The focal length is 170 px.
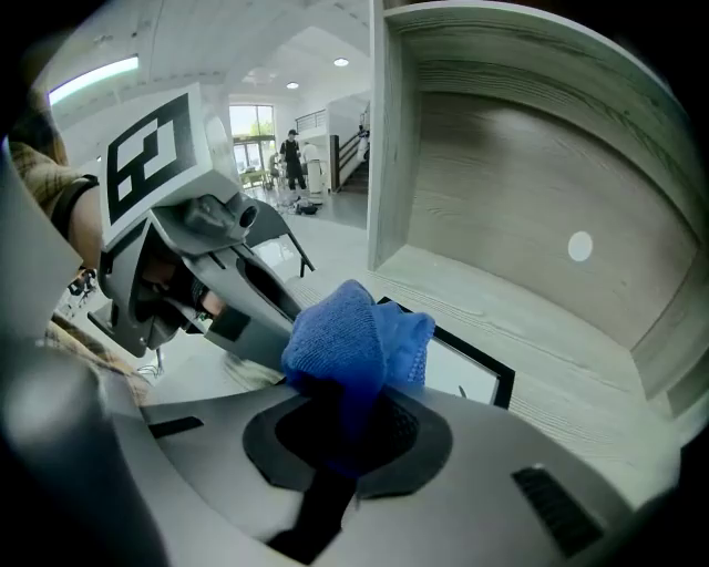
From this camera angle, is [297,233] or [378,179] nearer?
[378,179]

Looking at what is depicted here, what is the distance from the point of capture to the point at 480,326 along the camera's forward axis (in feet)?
0.546

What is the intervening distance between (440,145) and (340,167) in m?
3.987

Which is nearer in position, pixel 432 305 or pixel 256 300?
pixel 256 300

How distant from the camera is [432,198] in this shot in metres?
0.258

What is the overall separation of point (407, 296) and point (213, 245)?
0.201m

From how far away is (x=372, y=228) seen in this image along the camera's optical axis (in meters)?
0.212

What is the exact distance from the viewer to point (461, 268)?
0.865ft

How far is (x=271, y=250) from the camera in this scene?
1.545 metres

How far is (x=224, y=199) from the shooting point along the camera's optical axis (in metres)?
0.083

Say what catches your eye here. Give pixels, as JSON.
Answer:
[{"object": "blue cloth", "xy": [343, 332]}, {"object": "distant standing person", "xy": [290, 161]}]

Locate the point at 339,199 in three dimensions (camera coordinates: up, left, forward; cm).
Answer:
(164.6, 30.3, 300.7)

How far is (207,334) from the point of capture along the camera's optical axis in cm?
6.8

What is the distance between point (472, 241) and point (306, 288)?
0.286 metres

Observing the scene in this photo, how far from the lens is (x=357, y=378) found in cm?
8.3

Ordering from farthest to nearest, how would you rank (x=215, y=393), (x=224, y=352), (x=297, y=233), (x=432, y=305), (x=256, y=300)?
1. (x=297, y=233)
2. (x=432, y=305)
3. (x=224, y=352)
4. (x=215, y=393)
5. (x=256, y=300)

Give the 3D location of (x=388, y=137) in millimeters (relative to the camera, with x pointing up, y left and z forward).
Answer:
(164, -37, 148)

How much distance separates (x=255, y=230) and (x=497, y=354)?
2.290ft
